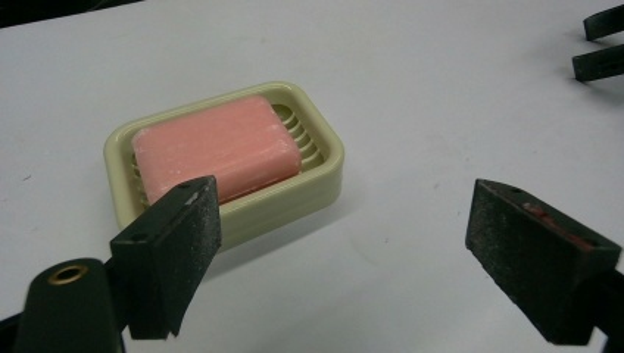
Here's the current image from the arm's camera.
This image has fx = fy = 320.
(1) From where this photo was taken, how far away is the surface at 156,103? (Unit: centimeters) Use a full sentence.
Solution: The camera is separated from the surface at 156,103 by 23.9 centimeters.
(2) From where this photo was taken, how far away is the surface at 493,105? (Unit: centimeters) Use a full sentence.
Solution: The camera is separated from the surface at 493,105 by 25.9 centimeters.
(3) From where this photo was taken, how far away is the surface at 378,284? (Unit: centimeters) Use a full sentence.
Solution: The camera is separated from the surface at 378,284 by 16.8 centimeters.
(4) From where this photo was taken, how far away is the surface at 96,16? (Unit: centimeters) Use a full sentence.
Solution: The camera is separated from the surface at 96,16 by 30.1 centimeters.
(5) From where this photo was taken, how far away is the surface at 36,116? (Unit: centimeters) Use a full sentence.
Solution: The camera is separated from the surface at 36,116 by 22.5 centimeters.
